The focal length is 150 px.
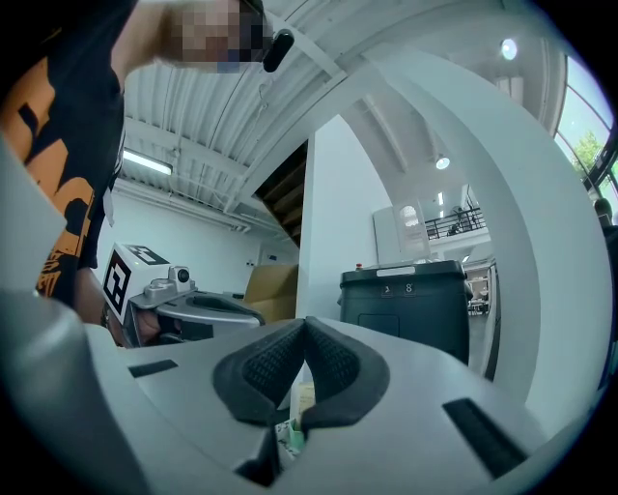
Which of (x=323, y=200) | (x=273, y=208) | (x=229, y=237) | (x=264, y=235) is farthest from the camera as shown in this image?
(x=264, y=235)

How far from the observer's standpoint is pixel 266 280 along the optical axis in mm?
756

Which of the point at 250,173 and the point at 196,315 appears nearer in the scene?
the point at 196,315

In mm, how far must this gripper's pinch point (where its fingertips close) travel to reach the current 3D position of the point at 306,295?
680

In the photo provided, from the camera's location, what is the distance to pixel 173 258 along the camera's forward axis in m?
2.36

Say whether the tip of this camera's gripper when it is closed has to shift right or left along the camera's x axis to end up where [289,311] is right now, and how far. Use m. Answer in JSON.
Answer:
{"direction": "left", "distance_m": 0.109}

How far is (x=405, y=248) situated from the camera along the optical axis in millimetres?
1277

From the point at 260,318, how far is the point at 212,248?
3521mm

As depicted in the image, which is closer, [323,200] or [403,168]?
[323,200]

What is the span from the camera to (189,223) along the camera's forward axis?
273.2cm

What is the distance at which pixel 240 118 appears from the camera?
1.24 metres

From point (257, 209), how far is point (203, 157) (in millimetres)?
1304

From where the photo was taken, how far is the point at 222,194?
2.48 metres

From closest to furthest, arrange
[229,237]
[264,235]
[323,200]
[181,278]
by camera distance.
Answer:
[181,278] → [323,200] → [229,237] → [264,235]

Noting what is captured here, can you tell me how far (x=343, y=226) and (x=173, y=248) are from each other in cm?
333.1

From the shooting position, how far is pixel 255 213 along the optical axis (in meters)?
2.99

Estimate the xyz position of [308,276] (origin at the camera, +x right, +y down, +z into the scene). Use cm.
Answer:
(1.0, 17.2, 77.8)

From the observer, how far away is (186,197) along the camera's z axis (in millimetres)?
2585

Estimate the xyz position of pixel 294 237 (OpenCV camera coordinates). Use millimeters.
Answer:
(-242, -135, 2763)

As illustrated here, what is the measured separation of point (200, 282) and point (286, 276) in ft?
9.30

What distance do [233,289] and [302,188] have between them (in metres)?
2.65

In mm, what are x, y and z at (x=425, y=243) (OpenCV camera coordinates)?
(1115, -12, 1143)

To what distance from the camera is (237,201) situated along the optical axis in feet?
8.04

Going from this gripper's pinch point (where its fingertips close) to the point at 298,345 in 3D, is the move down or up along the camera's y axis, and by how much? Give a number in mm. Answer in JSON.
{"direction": "down", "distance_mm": 22}

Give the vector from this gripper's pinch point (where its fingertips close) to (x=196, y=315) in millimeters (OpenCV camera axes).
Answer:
(-85, 7, -9)

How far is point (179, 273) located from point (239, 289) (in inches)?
134.80

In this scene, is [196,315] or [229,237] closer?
[196,315]
